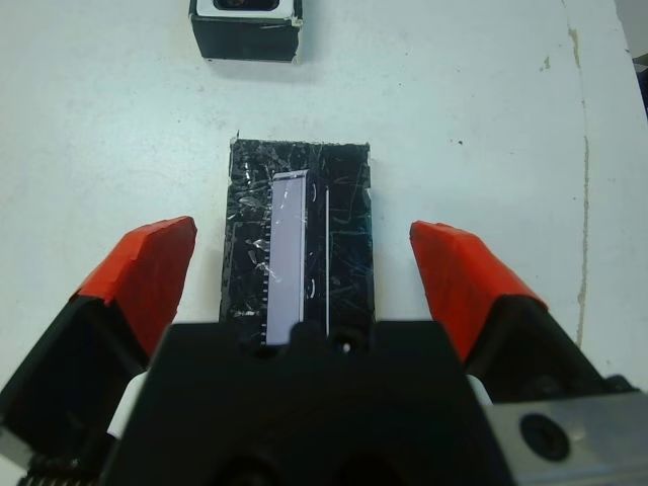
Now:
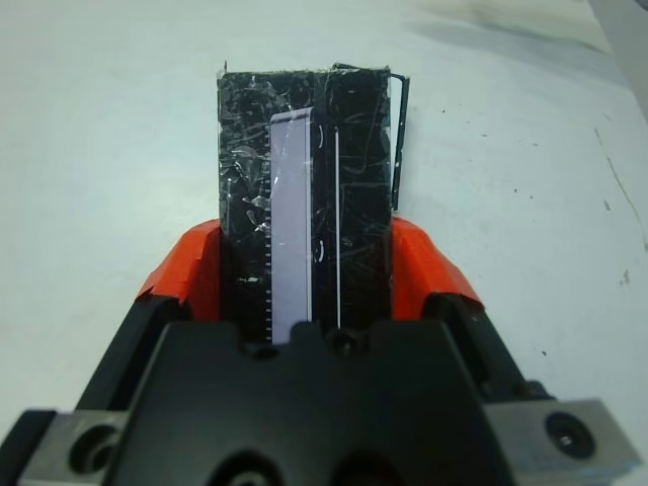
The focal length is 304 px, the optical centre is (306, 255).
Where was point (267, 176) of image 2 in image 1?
moved
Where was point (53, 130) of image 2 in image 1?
out of view
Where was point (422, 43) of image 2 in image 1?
out of view
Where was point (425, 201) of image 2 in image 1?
[342, 18]
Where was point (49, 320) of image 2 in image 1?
out of view
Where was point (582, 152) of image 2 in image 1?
out of view
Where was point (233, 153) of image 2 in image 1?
moved
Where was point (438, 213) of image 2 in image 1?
[357, 28]
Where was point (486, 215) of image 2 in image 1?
[407, 22]
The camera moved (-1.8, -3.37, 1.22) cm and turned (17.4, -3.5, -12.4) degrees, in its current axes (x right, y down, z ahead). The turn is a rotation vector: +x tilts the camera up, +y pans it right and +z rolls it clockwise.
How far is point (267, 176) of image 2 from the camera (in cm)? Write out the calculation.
In image 1: it moved, so can't triangulate
Estimated depth ≈ 11.3 cm
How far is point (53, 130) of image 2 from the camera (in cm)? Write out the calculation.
In image 1: out of view, so can't triangulate
Estimated depth ≈ 18.3 cm
